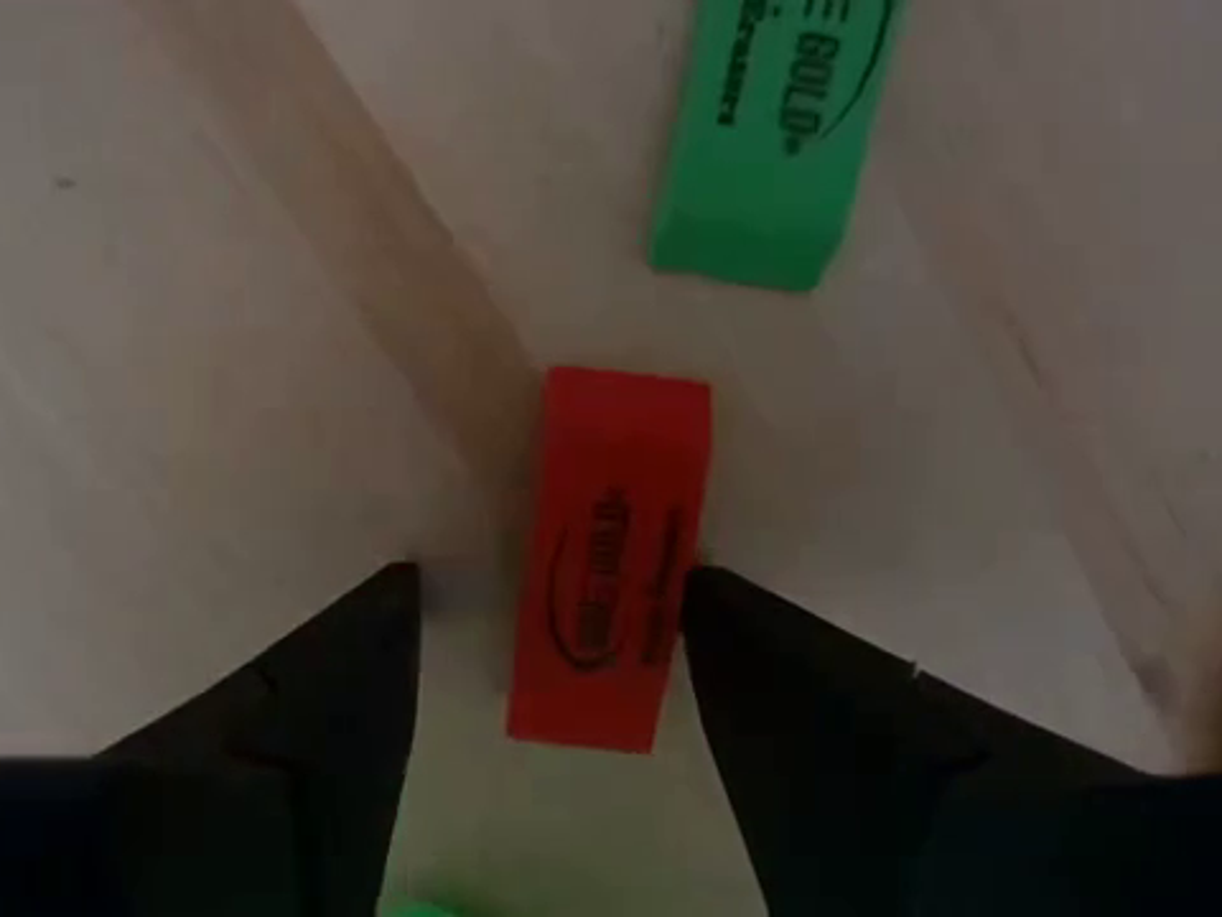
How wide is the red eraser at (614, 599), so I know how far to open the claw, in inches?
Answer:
It's about 0.8 inches across.
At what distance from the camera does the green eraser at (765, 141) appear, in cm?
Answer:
Its depth is about 8.7 centimeters.
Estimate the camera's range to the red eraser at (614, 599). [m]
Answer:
I'd estimate 0.100 meters.
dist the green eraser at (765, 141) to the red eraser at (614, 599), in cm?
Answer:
Approximately 5.4 centimeters.
